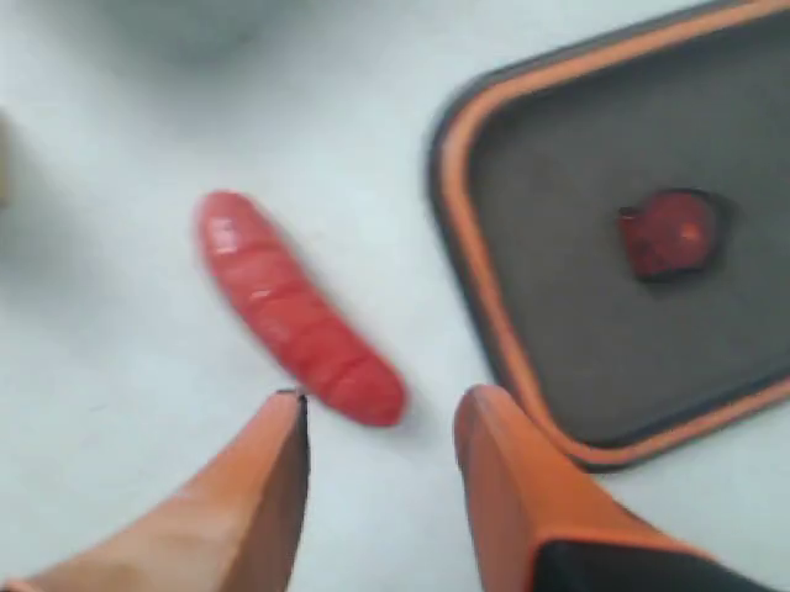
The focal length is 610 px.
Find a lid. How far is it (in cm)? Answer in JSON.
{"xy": [580, 283], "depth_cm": 23.6}
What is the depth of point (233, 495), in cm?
7.9
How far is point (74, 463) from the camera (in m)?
0.202
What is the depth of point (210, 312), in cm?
20.7
